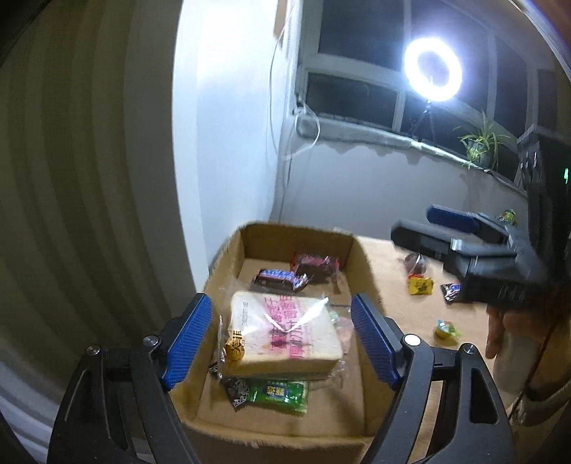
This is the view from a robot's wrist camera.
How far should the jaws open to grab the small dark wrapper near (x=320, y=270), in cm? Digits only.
3.8
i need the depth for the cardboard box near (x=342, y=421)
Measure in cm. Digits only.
14.0
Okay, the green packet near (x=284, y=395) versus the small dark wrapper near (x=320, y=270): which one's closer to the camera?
green packet
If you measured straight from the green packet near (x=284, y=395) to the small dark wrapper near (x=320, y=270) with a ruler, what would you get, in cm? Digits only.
16.6
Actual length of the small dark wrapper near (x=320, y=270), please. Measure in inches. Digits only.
2.6
